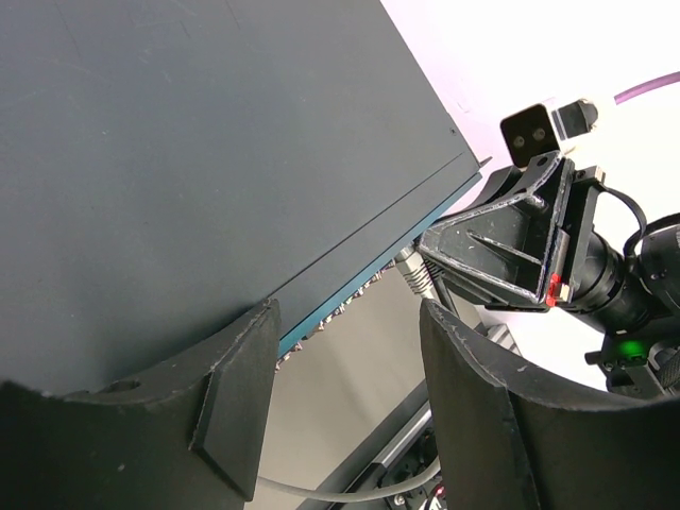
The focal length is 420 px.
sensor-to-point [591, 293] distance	27.5 centimeters
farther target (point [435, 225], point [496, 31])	point [496, 31]
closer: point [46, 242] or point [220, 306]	point [46, 242]
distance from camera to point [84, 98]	13.7 centimeters
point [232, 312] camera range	14.7 centimeters
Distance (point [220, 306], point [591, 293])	24.6 centimeters
